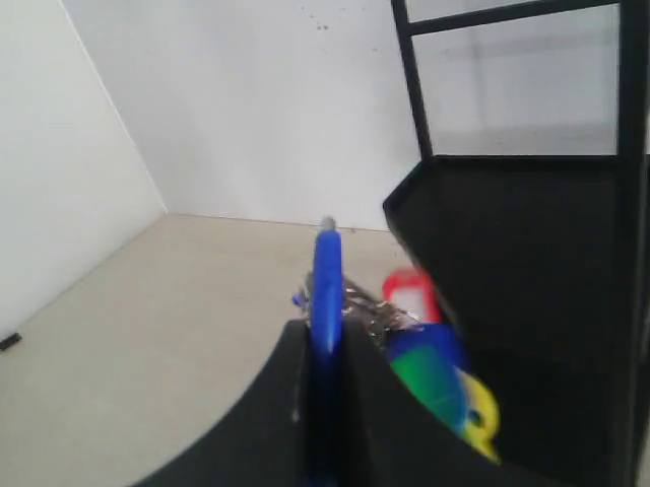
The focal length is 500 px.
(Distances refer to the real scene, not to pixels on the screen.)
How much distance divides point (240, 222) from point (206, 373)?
43.7cm

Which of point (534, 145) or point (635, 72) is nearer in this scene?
point (635, 72)

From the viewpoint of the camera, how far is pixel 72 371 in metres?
0.746

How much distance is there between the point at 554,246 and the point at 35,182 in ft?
2.865

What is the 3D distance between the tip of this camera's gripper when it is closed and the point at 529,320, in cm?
25.0

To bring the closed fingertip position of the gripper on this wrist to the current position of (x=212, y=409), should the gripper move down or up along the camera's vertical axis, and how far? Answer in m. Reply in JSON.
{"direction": "down", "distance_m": 0.188}

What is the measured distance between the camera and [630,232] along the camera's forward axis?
231mm

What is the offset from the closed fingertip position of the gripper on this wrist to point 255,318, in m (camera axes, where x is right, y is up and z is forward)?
(-0.098, -0.106, 0.608)

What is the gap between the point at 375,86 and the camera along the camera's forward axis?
67.0 cm

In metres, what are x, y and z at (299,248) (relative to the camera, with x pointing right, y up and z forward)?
(-0.043, -0.044, 0.872)

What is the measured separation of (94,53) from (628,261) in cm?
99.2

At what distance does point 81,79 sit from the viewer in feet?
3.186

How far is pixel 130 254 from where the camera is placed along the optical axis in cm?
106.5

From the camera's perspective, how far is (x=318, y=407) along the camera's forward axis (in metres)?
0.101

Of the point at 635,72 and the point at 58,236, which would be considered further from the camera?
the point at 58,236

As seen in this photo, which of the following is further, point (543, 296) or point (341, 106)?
point (341, 106)

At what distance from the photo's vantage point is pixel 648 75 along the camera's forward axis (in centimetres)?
19.4

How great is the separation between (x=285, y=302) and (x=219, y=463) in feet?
2.234

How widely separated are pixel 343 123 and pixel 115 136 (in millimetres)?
552

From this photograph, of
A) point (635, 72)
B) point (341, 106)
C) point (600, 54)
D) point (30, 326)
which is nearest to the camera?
point (635, 72)

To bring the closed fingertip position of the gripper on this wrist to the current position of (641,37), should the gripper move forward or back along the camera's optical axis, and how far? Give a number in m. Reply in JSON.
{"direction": "forward", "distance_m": 0.070}

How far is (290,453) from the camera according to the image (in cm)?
6.6

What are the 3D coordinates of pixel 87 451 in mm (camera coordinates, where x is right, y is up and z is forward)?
(-277, -270, 595)

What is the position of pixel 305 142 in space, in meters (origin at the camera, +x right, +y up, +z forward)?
(-0.029, 0.128, 0.792)

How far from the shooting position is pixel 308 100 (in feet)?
2.443

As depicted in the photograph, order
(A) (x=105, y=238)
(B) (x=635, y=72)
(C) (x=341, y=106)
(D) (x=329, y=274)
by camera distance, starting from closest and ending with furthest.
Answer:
(D) (x=329, y=274), (B) (x=635, y=72), (C) (x=341, y=106), (A) (x=105, y=238)

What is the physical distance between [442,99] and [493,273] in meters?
0.314
